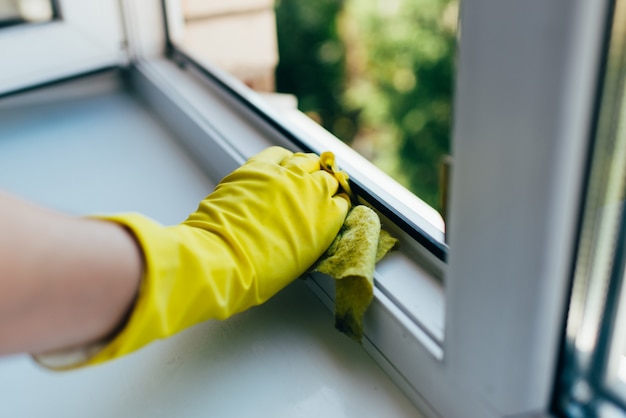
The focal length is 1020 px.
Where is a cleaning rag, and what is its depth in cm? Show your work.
Position in the image: (353, 259)
Endpoints: (333, 155), (357, 341)
Size in pixels = √((357 − 333)² + (341 − 155)²) = 188 px
True size ≈ 13.9 cm
Depth = focal length × true size / size in pixels = 1020 × 13.9 / 188 = 75.4 cm
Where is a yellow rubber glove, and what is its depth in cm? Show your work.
Position in the image: (232, 247)
Endpoints: (72, 365), (332, 175)
Size in pixels = √((332 − 72)² + (365 − 175)²) = 322 px
True size ≈ 23.5 cm
Depth = focal length × true size / size in pixels = 1020 × 23.5 / 322 = 74.4 cm
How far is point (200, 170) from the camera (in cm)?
102.2
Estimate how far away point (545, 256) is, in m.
0.575
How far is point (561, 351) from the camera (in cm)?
61.6
